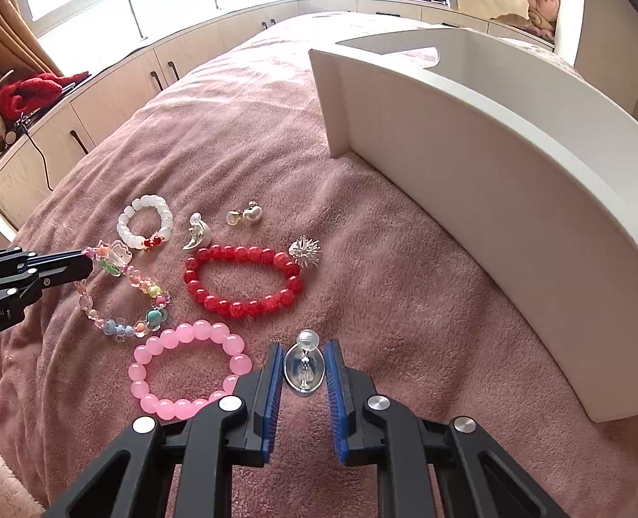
Query: How far does the camera sit from pixel [152, 244]? Reply in plain English.
Result: Pixel [152, 244] sits about 0.190 m away.
Query: How far does the camera sit from pixel [160, 288]? Reply in plain English.
Result: Pixel [160, 288] sits about 0.170 m away.
Query: How far does the camera sit from pixel [486, 194]? Reply in plain English.
Result: Pixel [486, 194] sits about 0.116 m away.
Query: How far does the camera sit from pixel [443, 311]? Reply in plain English.
Result: Pixel [443, 311] sits about 0.144 m away.
